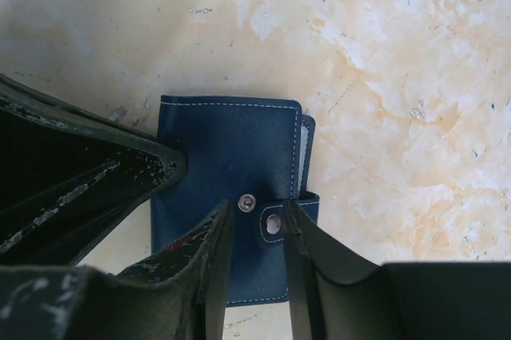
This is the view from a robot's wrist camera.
Question: How far ahead of your fingertips is the silver snap at 246,200, counting only the way the gripper faces? Roughly is fine.
Answer: 9 mm

Question: How far ahead of your fingertips is the blue wallet at 242,137, counting only the way the gripper faces? Roughly is fine.
Answer: 29 mm

Question: Work out how far left or right the blue wallet at 242,137 is from the claw. Roughly is fine.
Answer: left 8 mm

Question: how far is the silver snap at 246,200 off the gripper centerline, left or right? Roughly is fine.
Answer: left 6 mm

